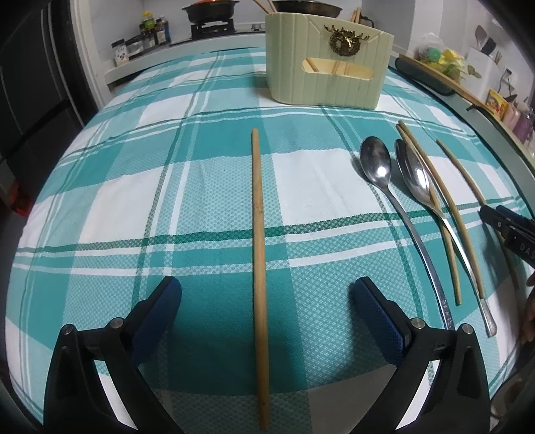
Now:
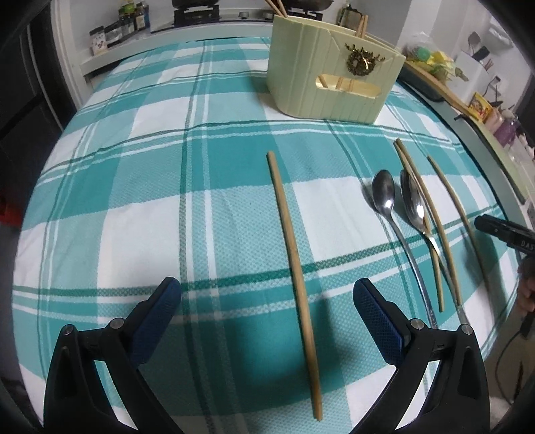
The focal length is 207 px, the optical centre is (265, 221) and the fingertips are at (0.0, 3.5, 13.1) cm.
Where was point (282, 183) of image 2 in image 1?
[261, 153]
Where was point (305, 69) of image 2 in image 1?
[289, 54]
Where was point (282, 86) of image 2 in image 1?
[273, 75]
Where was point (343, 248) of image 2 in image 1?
[320, 214]
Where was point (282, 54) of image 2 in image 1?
[271, 46]
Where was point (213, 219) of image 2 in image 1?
[186, 184]
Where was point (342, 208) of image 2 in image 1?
[325, 176]
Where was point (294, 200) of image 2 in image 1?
[271, 168]
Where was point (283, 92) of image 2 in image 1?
[274, 80]
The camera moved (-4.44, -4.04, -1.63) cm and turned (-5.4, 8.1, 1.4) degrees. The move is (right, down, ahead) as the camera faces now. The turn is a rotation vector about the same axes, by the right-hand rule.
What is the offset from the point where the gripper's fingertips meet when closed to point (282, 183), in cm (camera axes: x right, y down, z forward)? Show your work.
In image 1: (261, 153)
Lens distortion: small
With the camera's turn undone = (261, 153) rotated by (5.4, -8.1, -1.4) degrees = (229, 130)
Parallax in x = 229 − 282 = -53 px
Pixels from centre = 229 − 265 = -36 px
Depth = (focal length × move right − pixels from centre × move ahead) / parallax = (207 × (-4.44) − (-36) × (-1.63)) / (-53) = (-919.08 − 58.68) / (-53) = -977.76 / (-53) = 18.4 cm
Right of the camera = (x − centre x) × depth / focal length = (282 − 265) × 18.4 / 207 = 1.5 cm
Down from the camera = (y − centre y) × depth / focal length = (183 − 221) × 18.4 / 207 = -3.4 cm
From the fingertips = (right, down, depth) − fingertips = (1.5, -3.4, 18.4) − (0.0, 3.5, 13.1) = (1.5, -6.9, 5.3) cm
Between the fingers? no
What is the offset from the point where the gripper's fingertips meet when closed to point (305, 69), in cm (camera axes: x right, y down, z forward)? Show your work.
In image 1: (289, 54)
Lens distortion: too large to triangulate
Depth by eye ≈ 17.6 cm
Right of the camera ≈ 4.3 cm
Down from the camera ≈ -16.4 cm
From the fingertips = (right, down, depth) − fingertips = (4.3, -16.4, 17.6) − (0.0, 3.5, 13.1) = (4.3, -19.9, 4.5) cm
Between the fingers? no
